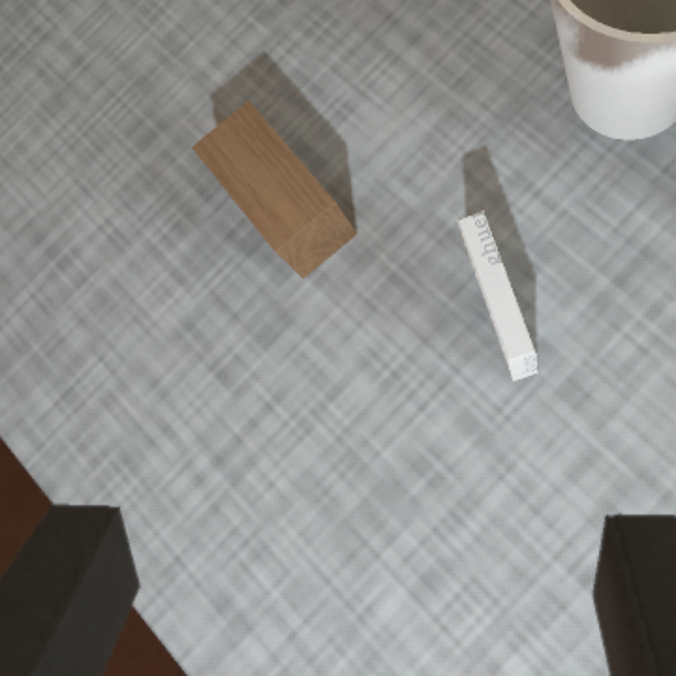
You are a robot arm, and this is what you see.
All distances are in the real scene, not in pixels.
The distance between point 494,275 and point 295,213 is 3.3 in.
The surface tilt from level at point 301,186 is 0°.
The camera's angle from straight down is 21°.
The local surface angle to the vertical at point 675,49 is 7°.
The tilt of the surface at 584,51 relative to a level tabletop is 82°.
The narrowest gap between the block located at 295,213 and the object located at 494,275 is 2.0 in.
